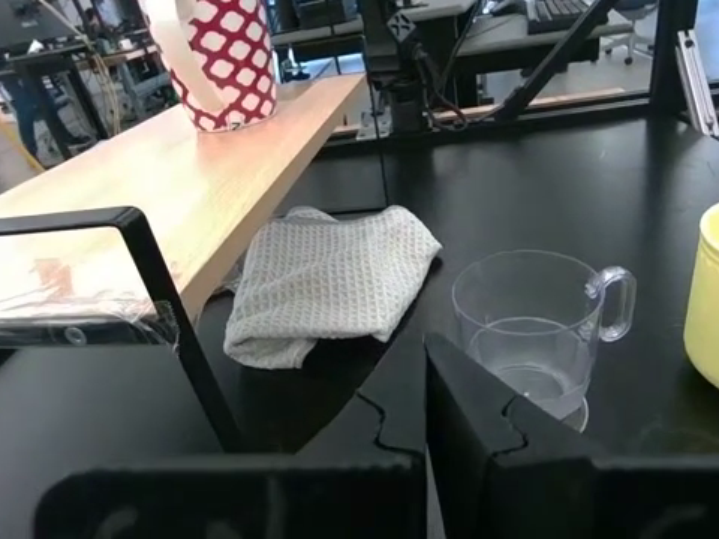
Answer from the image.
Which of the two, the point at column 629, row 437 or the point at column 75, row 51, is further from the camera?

the point at column 75, row 51

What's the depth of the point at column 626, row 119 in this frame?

64.9 cm

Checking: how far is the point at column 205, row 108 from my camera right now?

35.2 cm

